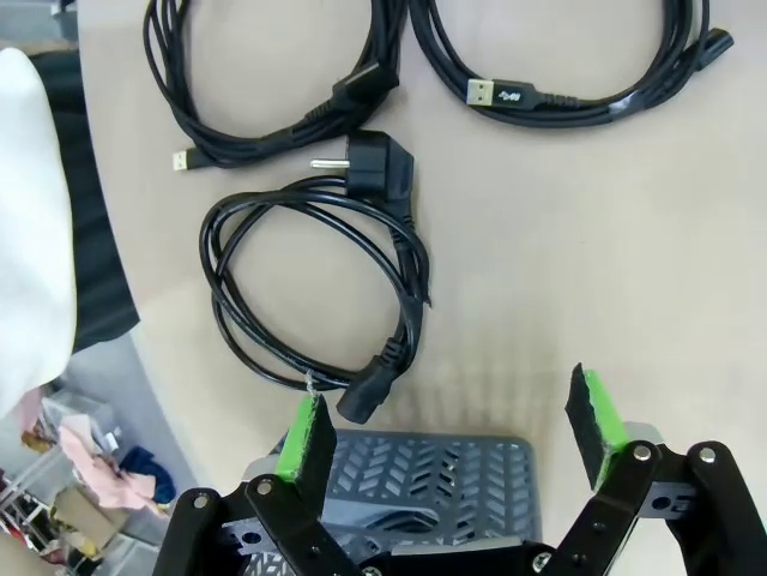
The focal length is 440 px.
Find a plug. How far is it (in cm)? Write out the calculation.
Pixel: (376, 165)
Edges: (358, 199), (399, 146)
Size in pixels = sqrt((399 - 358)^2 + (199 - 146)^2) = 67 px
Actual size: about 3.5 cm
Depth = focal length * actual size / size in pixels = 440 * 3.5 / 67 = 23.0 cm
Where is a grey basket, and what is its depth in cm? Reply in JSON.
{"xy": [400, 489], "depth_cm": 25.8}
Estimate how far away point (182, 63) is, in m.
0.234
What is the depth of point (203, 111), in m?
0.250
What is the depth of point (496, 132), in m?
0.218
